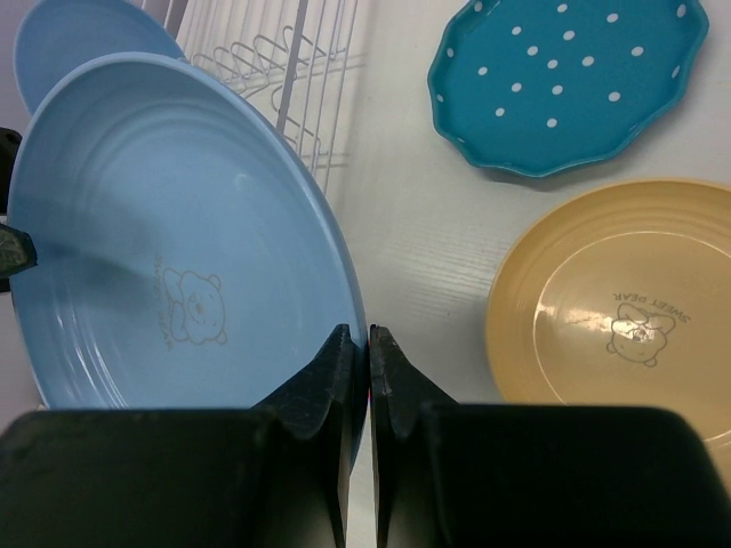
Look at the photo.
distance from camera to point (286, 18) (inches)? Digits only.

21.1

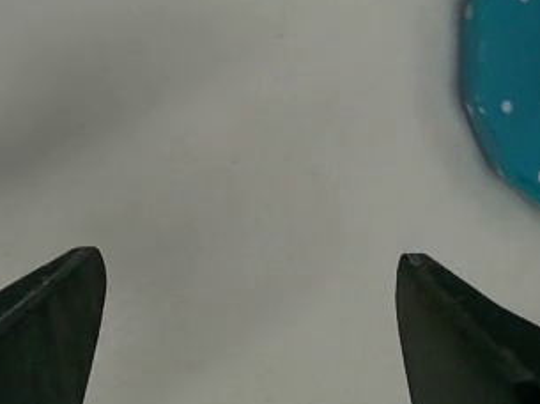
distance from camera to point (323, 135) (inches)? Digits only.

13.6

